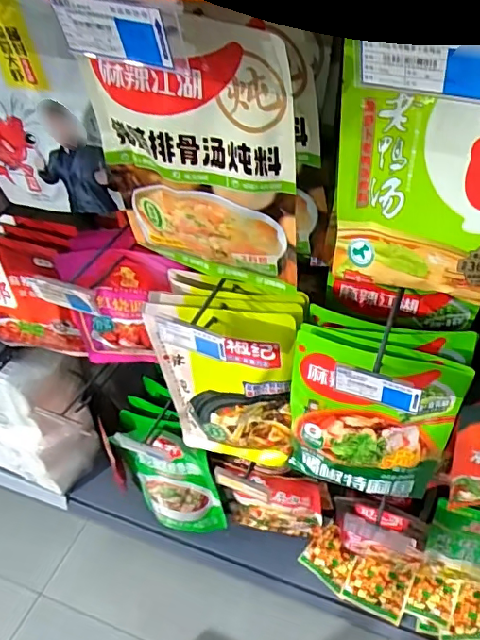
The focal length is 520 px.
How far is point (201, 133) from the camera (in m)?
0.479
